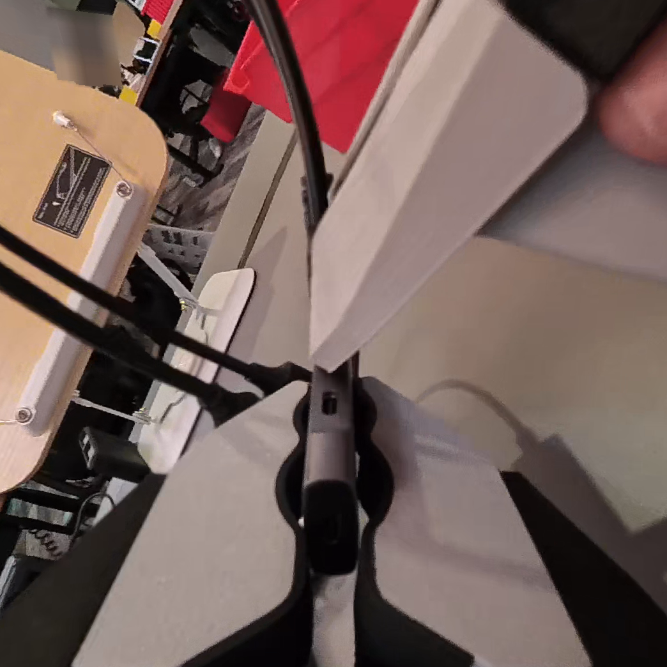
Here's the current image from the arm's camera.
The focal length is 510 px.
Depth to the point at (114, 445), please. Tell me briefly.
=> Depth: 22.1 inches.
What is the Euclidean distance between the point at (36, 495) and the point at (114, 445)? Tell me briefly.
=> 86.3 inches or so.
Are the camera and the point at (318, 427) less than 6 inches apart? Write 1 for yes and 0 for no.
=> 1
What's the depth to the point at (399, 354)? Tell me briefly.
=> Approximately 10.8 inches.
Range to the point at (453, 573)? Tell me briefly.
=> Approximately 2.7 inches.
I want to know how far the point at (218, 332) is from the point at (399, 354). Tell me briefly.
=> Somewhere around 11.7 inches.
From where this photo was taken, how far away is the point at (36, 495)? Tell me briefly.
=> Roughly 91.3 inches.
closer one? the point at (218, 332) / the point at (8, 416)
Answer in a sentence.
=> The nearer one is the point at (8, 416).
